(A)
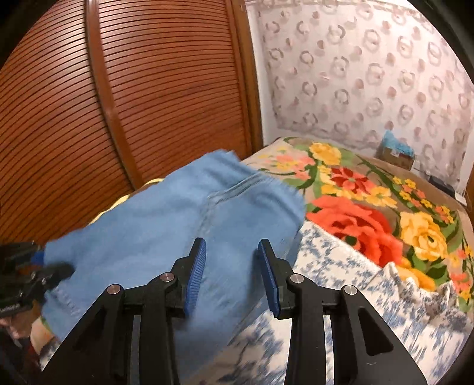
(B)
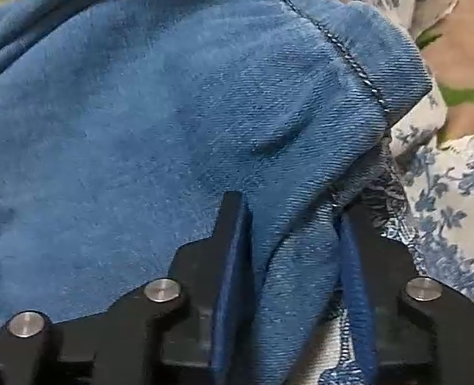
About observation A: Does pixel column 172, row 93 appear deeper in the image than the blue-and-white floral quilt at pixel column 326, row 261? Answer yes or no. yes
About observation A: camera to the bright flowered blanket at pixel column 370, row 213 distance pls 22.4 in
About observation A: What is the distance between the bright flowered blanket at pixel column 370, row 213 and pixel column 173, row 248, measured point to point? 29.2 in
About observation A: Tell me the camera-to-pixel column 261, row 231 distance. 5.6 in
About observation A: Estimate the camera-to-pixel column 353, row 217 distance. 22.6 in
